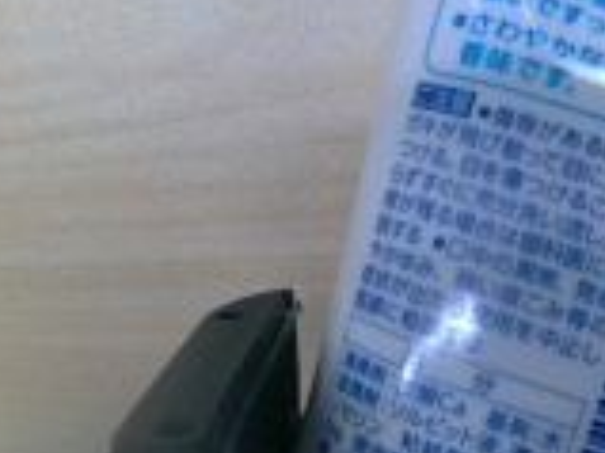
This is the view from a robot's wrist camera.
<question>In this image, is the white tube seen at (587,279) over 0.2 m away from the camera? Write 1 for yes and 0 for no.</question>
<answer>0</answer>
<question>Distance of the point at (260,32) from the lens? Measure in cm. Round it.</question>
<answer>11 cm</answer>
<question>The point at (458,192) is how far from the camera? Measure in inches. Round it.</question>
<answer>3 in</answer>
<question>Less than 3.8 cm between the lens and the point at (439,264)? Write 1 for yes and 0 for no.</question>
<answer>0</answer>
